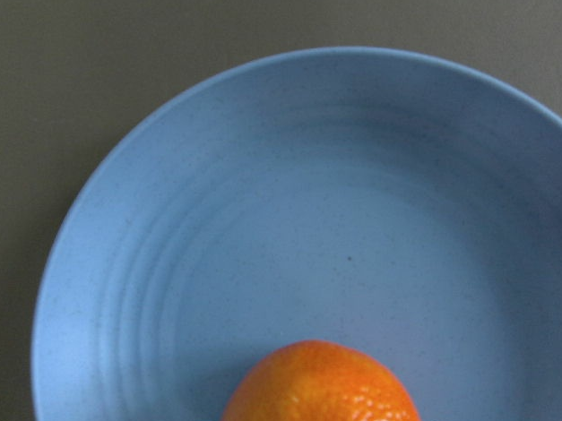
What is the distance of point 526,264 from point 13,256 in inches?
8.65

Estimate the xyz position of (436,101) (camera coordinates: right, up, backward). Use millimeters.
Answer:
(56, 40, -150)

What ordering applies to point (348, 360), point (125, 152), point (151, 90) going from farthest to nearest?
point (151, 90)
point (125, 152)
point (348, 360)

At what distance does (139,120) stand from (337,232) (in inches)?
3.94

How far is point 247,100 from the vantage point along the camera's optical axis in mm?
154

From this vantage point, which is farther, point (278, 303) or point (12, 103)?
point (12, 103)

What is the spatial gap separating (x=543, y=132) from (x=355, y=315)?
0.10 meters

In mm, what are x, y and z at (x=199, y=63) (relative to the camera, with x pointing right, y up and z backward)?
(-36, 64, -181)

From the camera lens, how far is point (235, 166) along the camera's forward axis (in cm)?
16.9

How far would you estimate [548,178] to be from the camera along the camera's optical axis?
5.80 inches

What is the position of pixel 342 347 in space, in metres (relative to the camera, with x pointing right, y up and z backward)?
(0.020, -0.045, -0.137)

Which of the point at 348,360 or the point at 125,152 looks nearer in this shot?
the point at 348,360

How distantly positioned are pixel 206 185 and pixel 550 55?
0.15 meters

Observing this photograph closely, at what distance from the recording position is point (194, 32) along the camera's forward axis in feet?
0.59

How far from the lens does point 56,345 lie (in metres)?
0.16

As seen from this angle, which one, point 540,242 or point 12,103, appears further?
point 12,103

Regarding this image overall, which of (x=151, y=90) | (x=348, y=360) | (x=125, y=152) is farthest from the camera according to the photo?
(x=151, y=90)

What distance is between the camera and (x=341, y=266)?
16.8 centimetres

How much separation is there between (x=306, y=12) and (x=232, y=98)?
0.184 ft

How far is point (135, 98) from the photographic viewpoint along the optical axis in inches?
7.27

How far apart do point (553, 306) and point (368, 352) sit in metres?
0.07

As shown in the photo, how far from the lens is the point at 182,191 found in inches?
6.65

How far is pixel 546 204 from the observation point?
15.1cm
